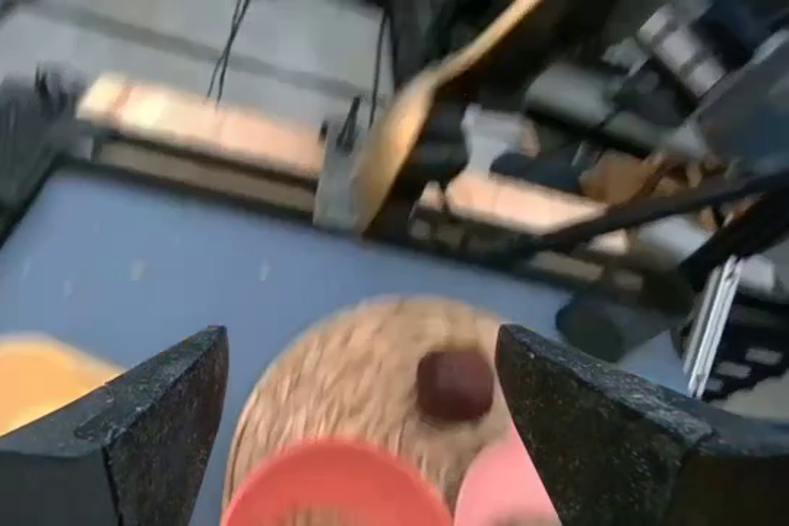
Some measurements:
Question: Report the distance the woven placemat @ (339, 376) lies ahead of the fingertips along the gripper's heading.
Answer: 0.265 m

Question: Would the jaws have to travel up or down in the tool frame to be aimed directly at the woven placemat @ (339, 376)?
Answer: down

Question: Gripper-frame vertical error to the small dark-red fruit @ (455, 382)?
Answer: down: 0.148 m

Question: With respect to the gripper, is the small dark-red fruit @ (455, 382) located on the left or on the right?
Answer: right

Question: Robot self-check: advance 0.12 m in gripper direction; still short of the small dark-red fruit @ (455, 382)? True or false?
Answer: true

